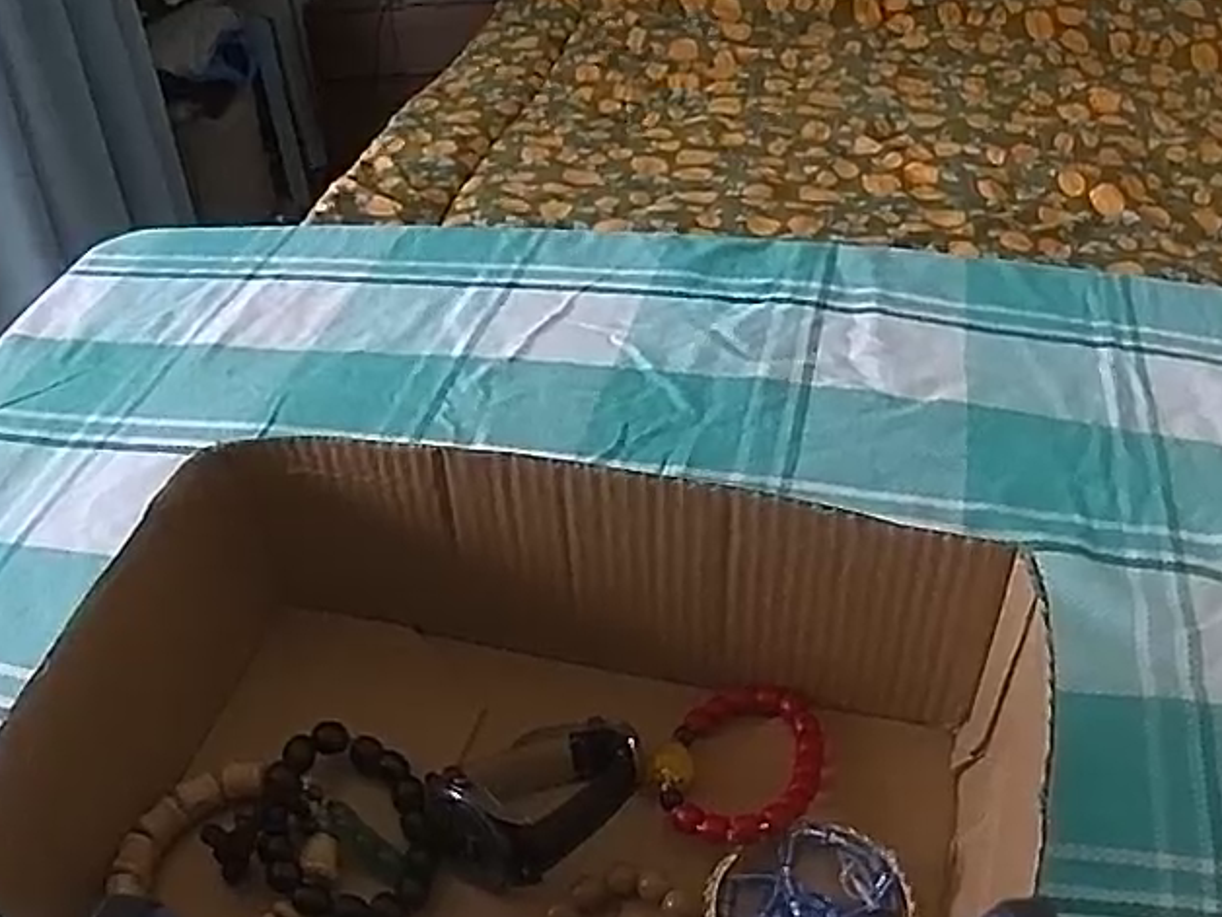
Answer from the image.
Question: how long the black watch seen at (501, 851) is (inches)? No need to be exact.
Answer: It's 3 in long.

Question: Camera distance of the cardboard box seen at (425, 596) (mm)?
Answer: It's roughly 450 mm from the lens.

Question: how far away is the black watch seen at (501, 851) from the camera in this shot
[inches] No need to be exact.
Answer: Looks like 14 in.

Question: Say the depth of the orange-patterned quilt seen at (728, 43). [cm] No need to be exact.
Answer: Looks like 171 cm.

